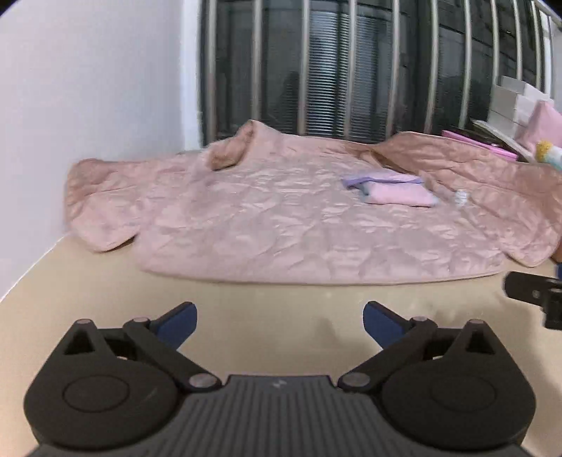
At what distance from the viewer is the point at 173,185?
463 millimetres

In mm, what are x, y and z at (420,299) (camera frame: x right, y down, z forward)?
(145, 62, 238)

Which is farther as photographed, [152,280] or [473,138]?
[473,138]

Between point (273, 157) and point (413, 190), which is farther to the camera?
point (273, 157)

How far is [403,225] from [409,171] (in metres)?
0.308

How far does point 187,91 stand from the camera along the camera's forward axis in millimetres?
732

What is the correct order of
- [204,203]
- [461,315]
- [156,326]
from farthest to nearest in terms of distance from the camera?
[204,203] → [461,315] → [156,326]

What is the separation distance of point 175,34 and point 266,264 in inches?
31.63

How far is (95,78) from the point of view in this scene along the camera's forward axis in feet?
1.097

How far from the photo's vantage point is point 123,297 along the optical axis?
23.3 centimetres

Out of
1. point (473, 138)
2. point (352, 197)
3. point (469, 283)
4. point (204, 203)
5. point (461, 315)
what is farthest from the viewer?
point (473, 138)

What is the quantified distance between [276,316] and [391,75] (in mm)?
739

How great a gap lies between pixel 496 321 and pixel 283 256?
0.833ft

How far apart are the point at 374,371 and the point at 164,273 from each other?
25.3 cm

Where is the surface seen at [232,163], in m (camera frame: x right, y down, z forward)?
(-0.113, -0.183, 0.603)

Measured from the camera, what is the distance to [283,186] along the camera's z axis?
1.554ft

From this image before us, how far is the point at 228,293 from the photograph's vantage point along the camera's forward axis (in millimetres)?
248

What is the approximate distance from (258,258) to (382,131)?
65.7cm

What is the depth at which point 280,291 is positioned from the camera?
0.826 ft

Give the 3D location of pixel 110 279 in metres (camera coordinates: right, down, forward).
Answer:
(-0.196, 0.046, 0.255)

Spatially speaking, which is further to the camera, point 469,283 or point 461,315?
point 469,283

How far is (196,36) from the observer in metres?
0.627

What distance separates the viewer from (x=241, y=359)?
18.5 centimetres
